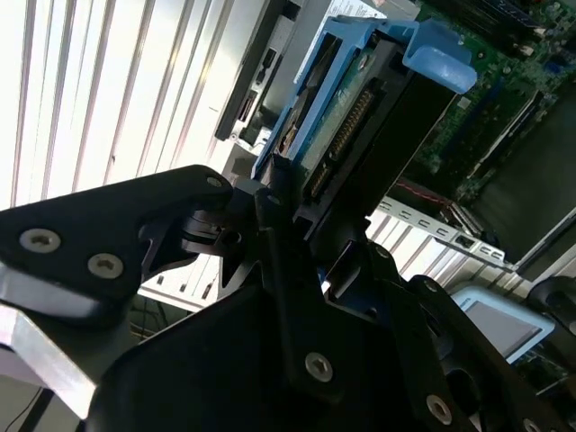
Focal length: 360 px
**Camera-to-disk near <355, 117> range (cm)? Answer in a sentence.**
It's 11.8 centimetres away.

**Can you estimate how far the disk near <355, 117> is from the surface at <526, 22> (cm)? Tell me briefly.**
Just about 38.8 centimetres.

**The surface at <101, 354> is how far from the camera (cm)? Tell me briefly.**
About 6.2 centimetres.

**distance the surface at <130, 138> and the surface at <252, 105>
In cm, please. Tell me briefly.**
Looks like 26.2 centimetres.

**What's the distance to the surface at <261, 61> from the camera position (cm)? Answer in a sentence.**
It's roughly 27.0 centimetres from the lens.

**Quick one: depth of the surface at <75, 88> (cm)? Tell me briefly.**
Close to 44.4 centimetres.

**Could you figure out which of the surface at <360, 207> and the surface at <526, 22> is farther away? Tell me briefly.**
The surface at <526, 22>, I'd say.

**how far away is the surface at <130, 138> from the camera in this shot
In cm, please. Tell me briefly.**
Roughly 47.7 centimetres from the viewpoint.

